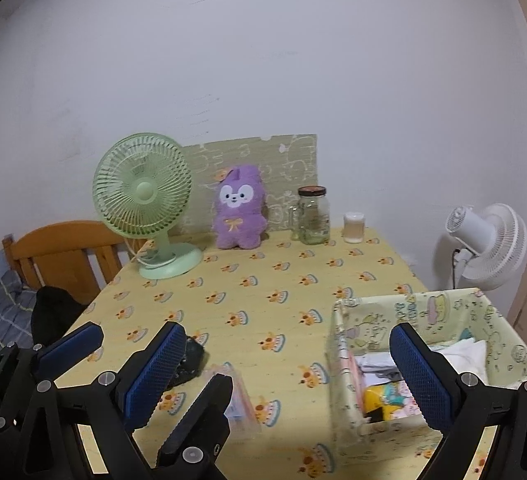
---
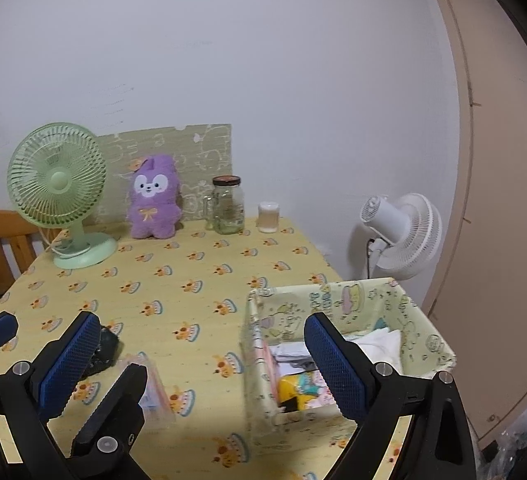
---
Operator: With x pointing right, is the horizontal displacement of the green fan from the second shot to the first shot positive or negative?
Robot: positive
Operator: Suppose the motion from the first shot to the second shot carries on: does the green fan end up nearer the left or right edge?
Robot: left
